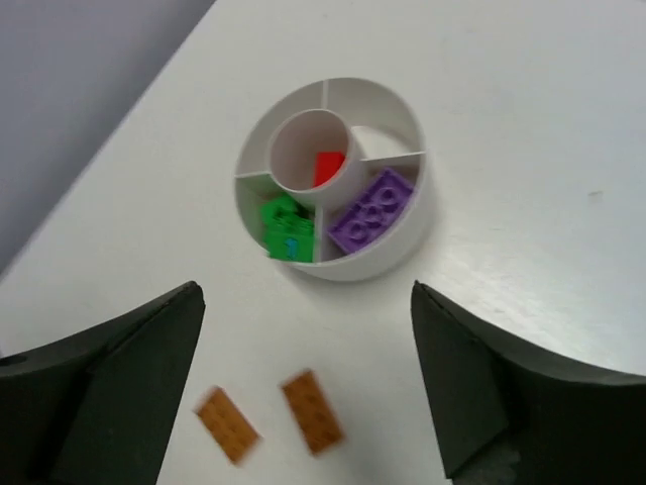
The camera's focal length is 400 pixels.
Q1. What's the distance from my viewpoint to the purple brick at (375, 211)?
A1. The purple brick at (375, 211) sits about 28.2 centimetres away.

